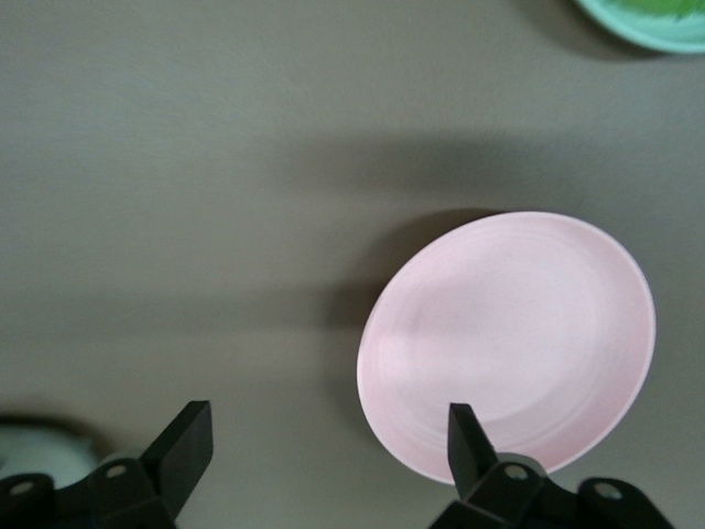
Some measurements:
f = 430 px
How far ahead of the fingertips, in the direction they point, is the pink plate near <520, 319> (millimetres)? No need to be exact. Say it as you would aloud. one hundred twenty-two millimetres
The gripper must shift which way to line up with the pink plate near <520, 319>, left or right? right
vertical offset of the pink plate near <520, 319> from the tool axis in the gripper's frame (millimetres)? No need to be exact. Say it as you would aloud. up nineteen millimetres
